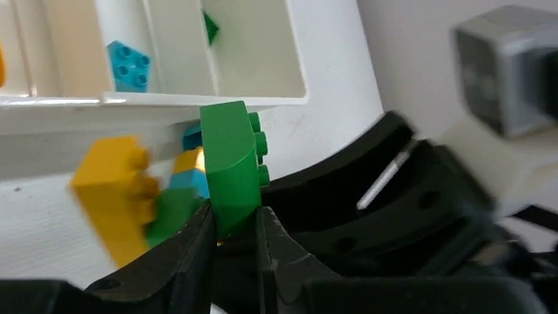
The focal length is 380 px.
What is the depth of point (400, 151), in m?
0.179
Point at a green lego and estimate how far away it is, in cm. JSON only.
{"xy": [233, 139], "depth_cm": 13.9}
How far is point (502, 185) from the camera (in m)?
0.136
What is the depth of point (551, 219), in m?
0.141
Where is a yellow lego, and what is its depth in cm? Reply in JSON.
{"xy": [115, 192], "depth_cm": 14.6}
